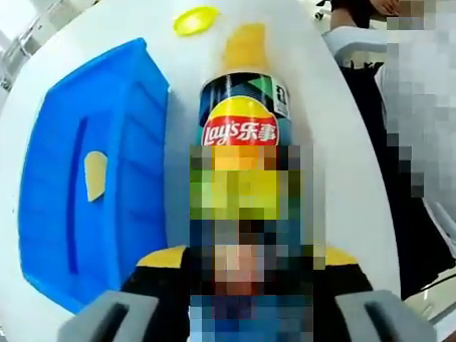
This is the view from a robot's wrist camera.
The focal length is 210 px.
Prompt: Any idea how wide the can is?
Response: ~55 mm

